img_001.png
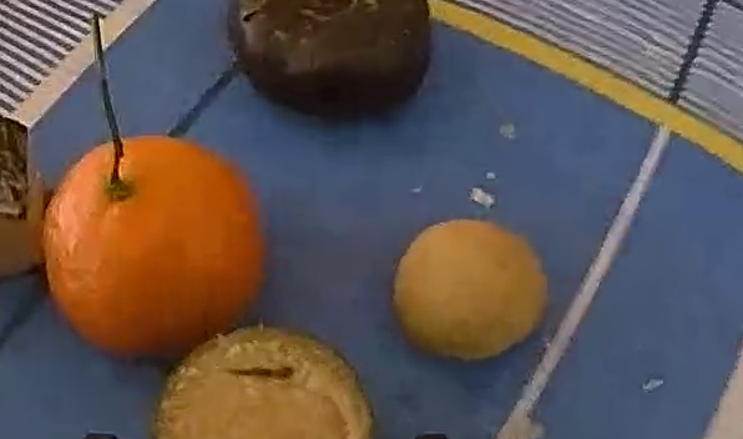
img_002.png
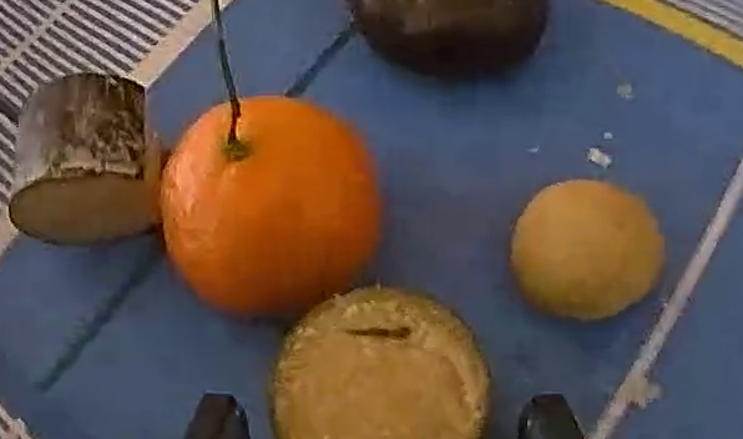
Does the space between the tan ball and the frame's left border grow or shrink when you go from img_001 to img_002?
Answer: grow
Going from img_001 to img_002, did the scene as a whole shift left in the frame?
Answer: no
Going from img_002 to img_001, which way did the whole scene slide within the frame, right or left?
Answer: left
